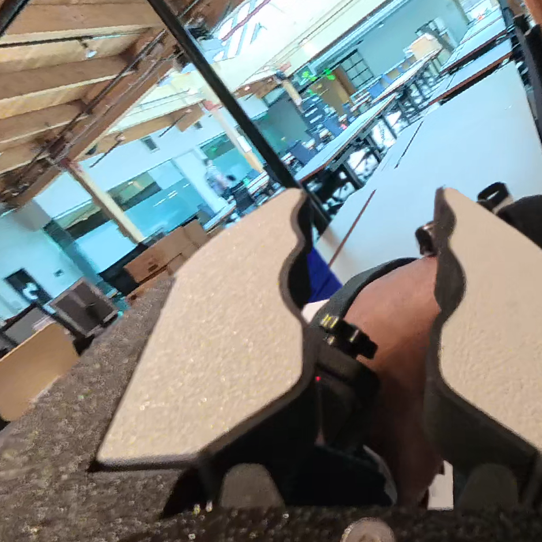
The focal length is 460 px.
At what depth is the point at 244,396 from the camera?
74 millimetres

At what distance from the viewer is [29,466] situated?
7.1 cm

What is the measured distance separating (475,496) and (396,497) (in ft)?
0.493

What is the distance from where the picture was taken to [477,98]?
1.872m

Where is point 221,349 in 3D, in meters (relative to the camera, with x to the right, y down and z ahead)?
(-0.007, 0.013, 0.082)

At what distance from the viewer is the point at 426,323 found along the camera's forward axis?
178mm

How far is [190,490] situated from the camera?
0.224 feet

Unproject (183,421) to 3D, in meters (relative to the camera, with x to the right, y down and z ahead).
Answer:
(-0.011, 0.021, 0.072)

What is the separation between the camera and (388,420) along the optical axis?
0.599 feet

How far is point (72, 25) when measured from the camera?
5.143 m

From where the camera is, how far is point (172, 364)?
8.1 cm

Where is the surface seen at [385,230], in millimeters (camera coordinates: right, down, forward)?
(286, -98, 1097)

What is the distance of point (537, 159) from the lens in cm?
85.1
